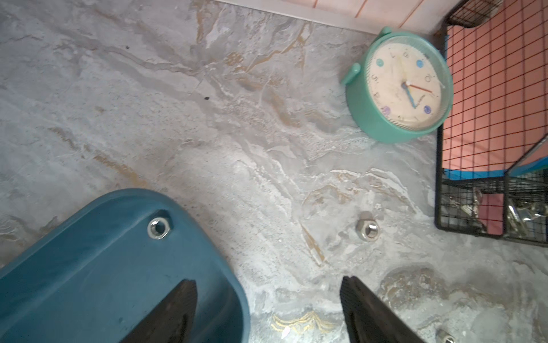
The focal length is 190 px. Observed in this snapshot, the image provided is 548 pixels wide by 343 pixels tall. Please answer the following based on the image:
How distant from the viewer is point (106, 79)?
0.706 feet

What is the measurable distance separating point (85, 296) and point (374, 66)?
0.388 meters

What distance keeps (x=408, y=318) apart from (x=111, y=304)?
1.106ft

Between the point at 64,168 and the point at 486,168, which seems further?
the point at 486,168

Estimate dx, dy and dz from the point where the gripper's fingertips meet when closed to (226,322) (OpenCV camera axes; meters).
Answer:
(-0.043, 0.091, 0.101)

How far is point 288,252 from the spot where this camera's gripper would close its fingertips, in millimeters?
135

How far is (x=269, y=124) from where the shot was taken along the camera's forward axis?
23.8 centimetres

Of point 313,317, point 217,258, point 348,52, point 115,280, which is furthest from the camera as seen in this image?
point 348,52

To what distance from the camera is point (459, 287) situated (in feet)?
0.824

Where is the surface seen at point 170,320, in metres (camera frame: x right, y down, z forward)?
(-0.037, 0.052, 0.073)

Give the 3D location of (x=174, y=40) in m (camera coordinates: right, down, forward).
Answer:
(-0.114, -0.153, 0.231)

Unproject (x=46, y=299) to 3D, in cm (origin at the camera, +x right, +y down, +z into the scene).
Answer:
(-21.3, 11.1, 18.3)

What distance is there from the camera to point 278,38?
25.2 cm

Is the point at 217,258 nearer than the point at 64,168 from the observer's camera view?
Yes

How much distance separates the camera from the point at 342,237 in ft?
0.773

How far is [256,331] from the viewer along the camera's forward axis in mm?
210

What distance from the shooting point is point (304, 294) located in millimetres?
222

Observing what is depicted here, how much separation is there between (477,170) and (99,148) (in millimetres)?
441

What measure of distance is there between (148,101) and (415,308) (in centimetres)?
39.9

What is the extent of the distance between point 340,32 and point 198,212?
0.292 metres

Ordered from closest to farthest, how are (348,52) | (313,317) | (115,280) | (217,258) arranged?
1. (217,258)
2. (115,280)
3. (313,317)
4. (348,52)

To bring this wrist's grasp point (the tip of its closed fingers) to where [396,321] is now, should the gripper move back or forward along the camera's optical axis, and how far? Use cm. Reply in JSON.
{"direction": "back", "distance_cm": 3.6}

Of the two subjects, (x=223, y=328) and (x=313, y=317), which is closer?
(x=223, y=328)

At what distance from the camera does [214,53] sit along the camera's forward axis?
23.7cm

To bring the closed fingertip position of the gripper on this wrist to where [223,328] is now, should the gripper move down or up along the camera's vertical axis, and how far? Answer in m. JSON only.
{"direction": "down", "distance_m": 0.095}

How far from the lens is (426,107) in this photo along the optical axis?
23.6 centimetres
